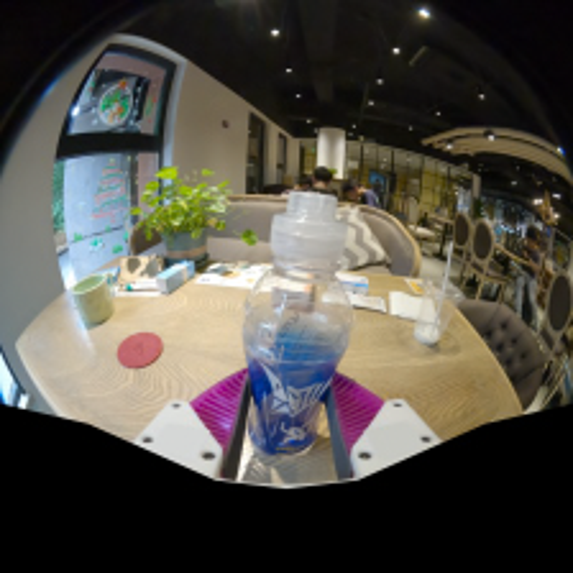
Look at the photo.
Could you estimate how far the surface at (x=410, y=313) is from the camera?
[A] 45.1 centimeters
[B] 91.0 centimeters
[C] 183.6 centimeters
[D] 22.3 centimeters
[A]
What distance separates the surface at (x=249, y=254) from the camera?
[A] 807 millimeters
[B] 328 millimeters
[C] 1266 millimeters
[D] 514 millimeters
[C]
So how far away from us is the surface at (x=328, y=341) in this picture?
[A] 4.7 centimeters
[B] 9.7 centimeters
[B]
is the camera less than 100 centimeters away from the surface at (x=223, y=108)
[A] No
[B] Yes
[A]
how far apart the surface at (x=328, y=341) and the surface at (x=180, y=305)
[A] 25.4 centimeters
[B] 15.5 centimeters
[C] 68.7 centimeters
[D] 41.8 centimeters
[D]
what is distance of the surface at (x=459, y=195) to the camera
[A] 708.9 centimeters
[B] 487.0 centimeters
[B]
